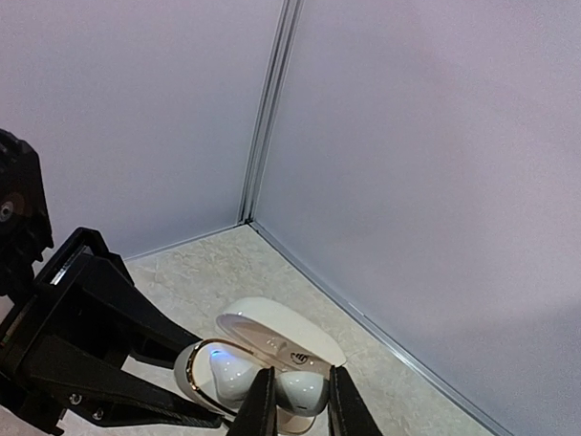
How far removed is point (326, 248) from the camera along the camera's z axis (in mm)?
720

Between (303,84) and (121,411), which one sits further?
(303,84)

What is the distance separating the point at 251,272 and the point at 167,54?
47.8 centimetres

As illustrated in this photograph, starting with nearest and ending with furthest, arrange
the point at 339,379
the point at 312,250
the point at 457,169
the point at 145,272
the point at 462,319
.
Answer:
the point at 339,379
the point at 457,169
the point at 462,319
the point at 145,272
the point at 312,250

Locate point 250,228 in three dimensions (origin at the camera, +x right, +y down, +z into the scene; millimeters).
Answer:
(-102, 26, 836)

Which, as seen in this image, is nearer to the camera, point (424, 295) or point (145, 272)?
point (424, 295)

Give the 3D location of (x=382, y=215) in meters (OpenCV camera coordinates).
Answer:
(0.172, -0.004, 0.594)

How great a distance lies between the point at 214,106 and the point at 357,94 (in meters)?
0.30

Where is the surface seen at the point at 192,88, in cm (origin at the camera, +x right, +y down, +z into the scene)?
(-19.4, -25.5, 59.0)

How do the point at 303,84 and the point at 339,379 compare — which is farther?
the point at 303,84

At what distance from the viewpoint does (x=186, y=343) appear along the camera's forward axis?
12.3 cm

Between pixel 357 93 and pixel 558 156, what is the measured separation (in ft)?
1.20

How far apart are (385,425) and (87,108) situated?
0.74 m

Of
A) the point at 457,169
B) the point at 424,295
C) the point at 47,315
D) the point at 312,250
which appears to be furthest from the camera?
the point at 312,250

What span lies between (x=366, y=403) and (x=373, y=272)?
0.26m

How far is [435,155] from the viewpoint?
49.0cm

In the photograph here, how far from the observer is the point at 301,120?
0.68 m

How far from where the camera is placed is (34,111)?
1.299ft

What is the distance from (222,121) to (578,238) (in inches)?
27.79

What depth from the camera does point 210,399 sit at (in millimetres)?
97

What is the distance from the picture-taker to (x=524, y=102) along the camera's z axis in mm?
363

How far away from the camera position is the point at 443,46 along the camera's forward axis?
1.397 feet

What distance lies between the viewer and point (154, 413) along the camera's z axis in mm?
111
